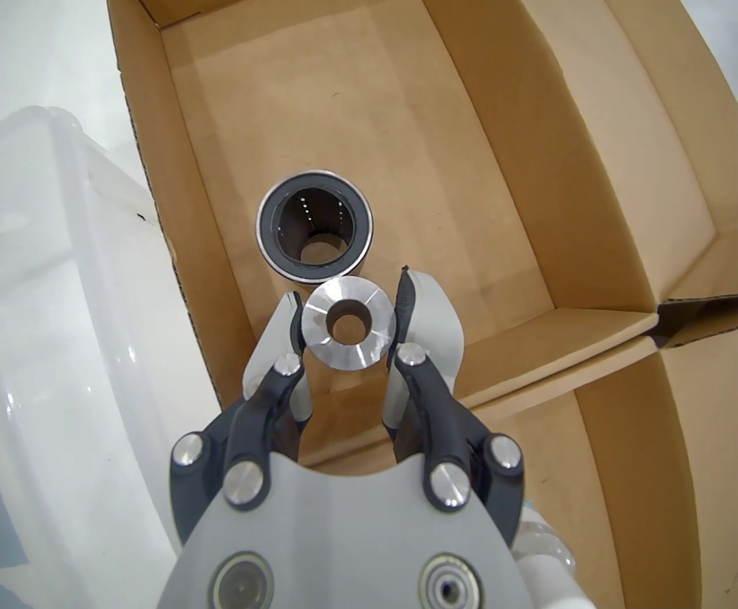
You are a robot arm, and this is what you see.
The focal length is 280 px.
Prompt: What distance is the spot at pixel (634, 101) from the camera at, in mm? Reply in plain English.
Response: The distance from the camera to the spot at pixel (634, 101) is 166 millimetres.

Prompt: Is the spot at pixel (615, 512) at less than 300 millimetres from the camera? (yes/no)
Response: Yes

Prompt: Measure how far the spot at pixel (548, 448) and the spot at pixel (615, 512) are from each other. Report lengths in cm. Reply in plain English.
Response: A string stretched from the spot at pixel (548, 448) to the spot at pixel (615, 512) would measure 7.1 centimetres.

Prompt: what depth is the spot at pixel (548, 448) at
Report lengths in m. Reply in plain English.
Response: The camera sees the spot at pixel (548, 448) at a depth of 0.182 metres.

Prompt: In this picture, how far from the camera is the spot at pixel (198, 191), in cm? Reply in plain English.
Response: The z-distance from the camera to the spot at pixel (198, 191) is 17.2 centimetres.

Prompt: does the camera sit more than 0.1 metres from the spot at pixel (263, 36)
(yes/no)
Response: Yes

